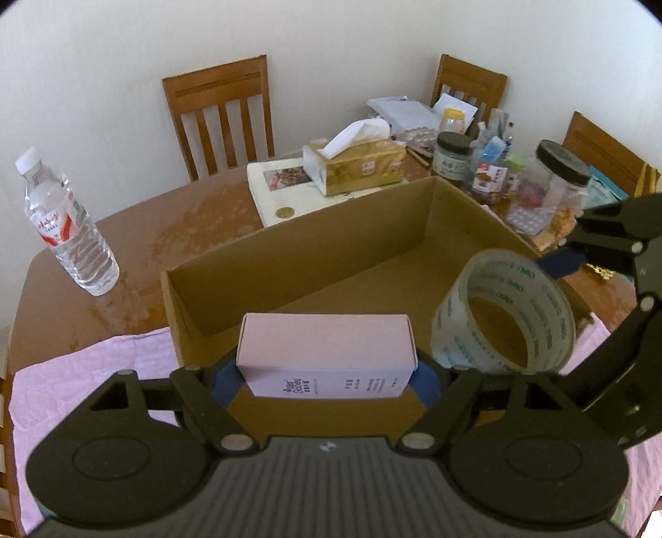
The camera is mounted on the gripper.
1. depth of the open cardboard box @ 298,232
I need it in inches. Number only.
10.6
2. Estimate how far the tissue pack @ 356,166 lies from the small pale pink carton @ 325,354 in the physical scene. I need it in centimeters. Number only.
34.3
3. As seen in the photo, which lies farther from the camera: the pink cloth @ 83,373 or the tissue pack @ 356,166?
tissue pack
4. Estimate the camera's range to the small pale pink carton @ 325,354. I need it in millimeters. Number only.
123
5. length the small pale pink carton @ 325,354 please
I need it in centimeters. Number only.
7.6
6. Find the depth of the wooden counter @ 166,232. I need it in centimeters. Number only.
42.6
